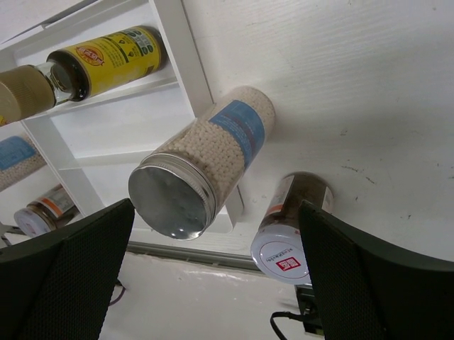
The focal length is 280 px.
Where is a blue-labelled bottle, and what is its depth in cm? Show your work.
Position in the image: (213, 152)
Edges: (179, 132), (234, 187)
Size in the image = sqrt((234 - 179)^2 + (187 - 132)^2) = 78 px
True size ≈ 5.3 cm
Distance from the camera = focal length * true size / size in the image = 280 * 5.3 / 78 = 19.0 cm
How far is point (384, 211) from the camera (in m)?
0.279
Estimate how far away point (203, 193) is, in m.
0.157
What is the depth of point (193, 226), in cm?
16.9
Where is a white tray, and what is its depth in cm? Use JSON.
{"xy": [192, 56], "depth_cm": 25.7}
